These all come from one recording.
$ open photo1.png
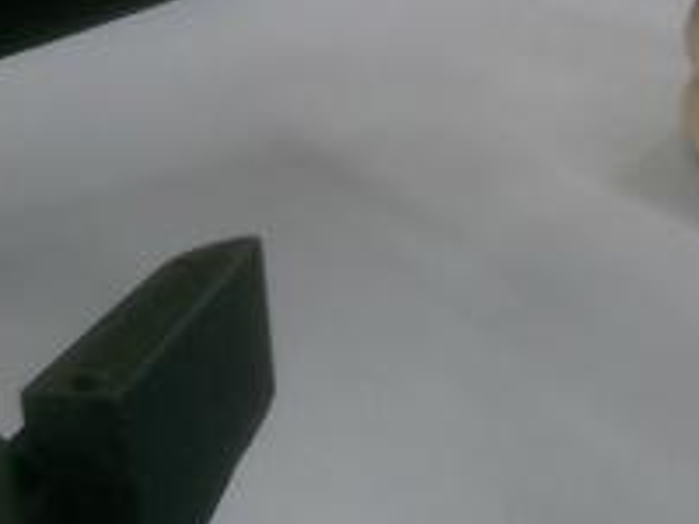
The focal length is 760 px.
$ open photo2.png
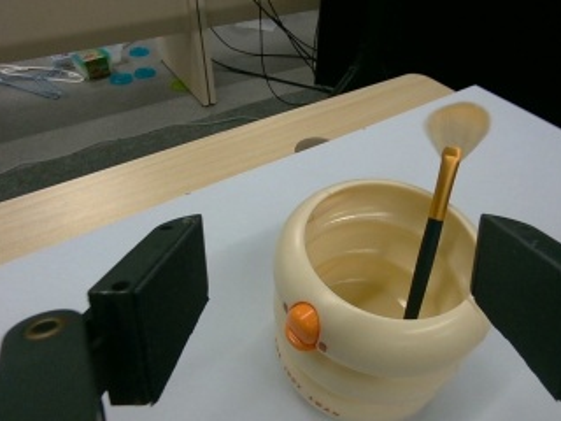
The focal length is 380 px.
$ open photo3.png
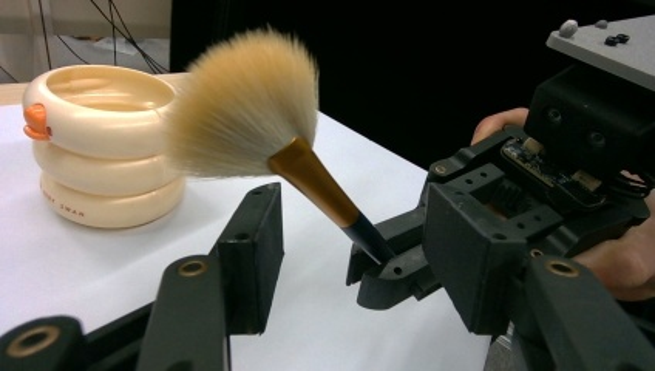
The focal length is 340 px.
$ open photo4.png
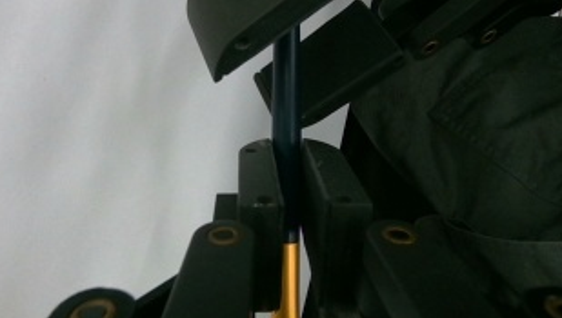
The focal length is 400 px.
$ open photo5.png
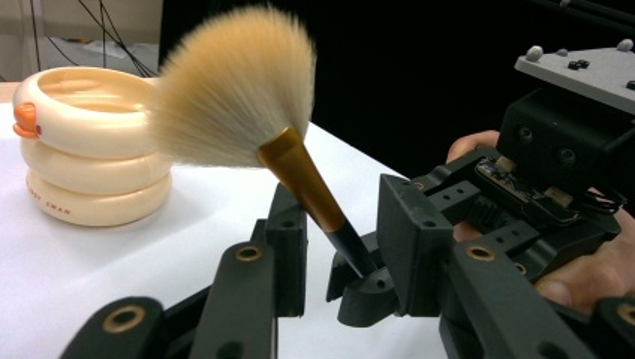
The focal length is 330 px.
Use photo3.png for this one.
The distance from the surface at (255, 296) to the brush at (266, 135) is four centimetres.
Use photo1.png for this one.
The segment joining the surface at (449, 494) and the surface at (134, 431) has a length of fifteen centimetres.
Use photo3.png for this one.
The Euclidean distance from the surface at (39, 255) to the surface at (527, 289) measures twenty-eight centimetres.
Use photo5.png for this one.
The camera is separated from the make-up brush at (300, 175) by seven centimetres.
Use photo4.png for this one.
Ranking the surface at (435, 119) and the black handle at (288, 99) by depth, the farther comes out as the surface at (435, 119).
